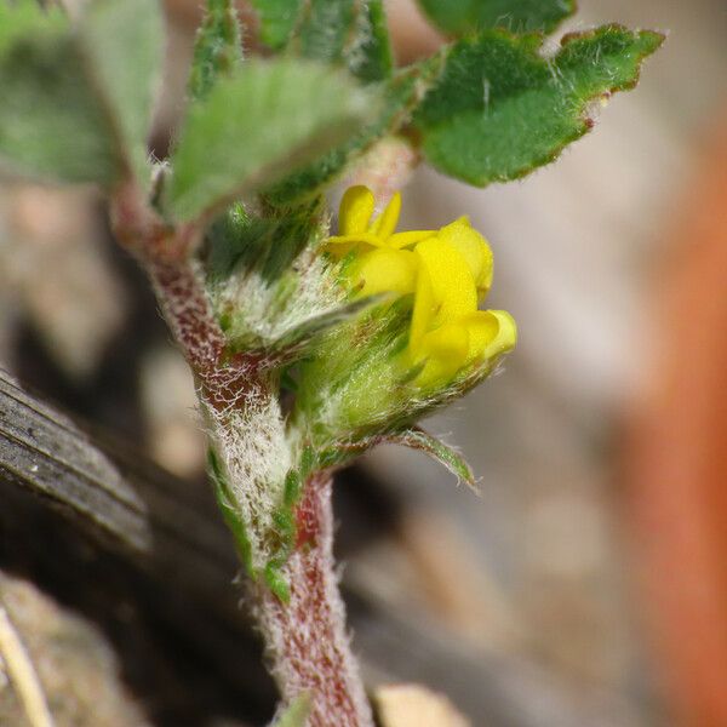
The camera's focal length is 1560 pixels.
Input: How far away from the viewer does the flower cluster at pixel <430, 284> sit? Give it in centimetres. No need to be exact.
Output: ~4 cm
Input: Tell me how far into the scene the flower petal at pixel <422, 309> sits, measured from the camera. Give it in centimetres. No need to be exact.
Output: ~4 cm
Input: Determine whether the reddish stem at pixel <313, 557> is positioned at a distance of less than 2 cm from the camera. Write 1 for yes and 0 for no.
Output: 0
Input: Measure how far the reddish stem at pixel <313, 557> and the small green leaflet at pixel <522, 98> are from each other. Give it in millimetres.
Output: ~14 mm
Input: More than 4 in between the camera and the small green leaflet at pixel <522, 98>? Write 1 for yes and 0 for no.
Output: 0
